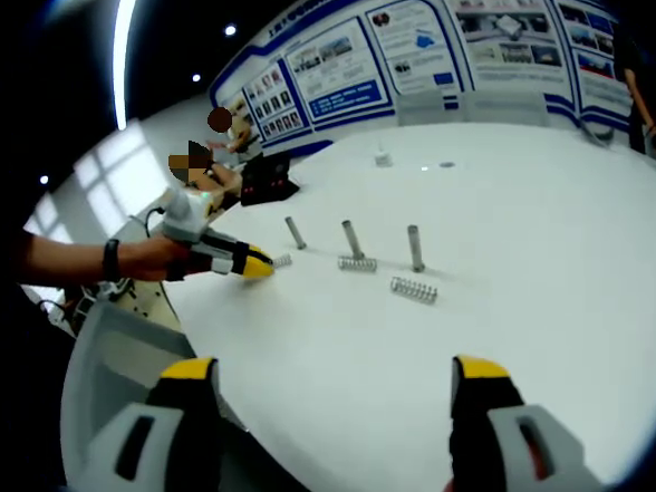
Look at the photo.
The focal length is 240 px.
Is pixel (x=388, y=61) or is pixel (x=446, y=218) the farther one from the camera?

pixel (x=388, y=61)

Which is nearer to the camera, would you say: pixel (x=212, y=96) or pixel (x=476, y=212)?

pixel (x=476, y=212)

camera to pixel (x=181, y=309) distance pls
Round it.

Maybe 37cm.

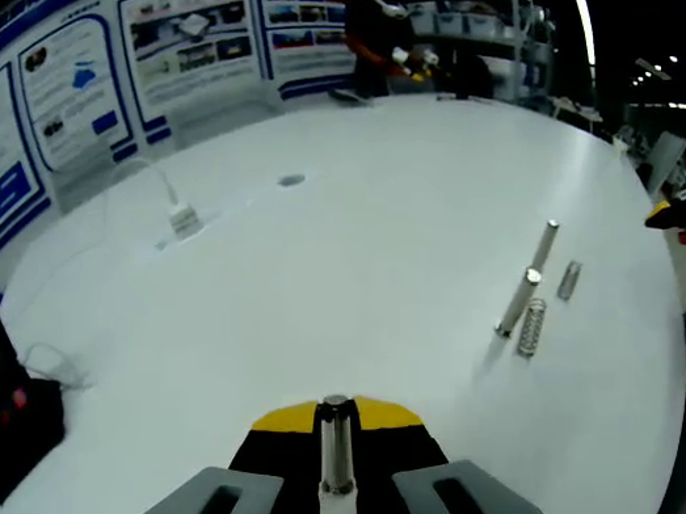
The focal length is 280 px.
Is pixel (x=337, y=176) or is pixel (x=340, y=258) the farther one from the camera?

pixel (x=337, y=176)

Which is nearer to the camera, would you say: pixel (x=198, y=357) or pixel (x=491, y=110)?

pixel (x=198, y=357)

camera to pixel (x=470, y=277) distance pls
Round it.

Maybe 23cm.

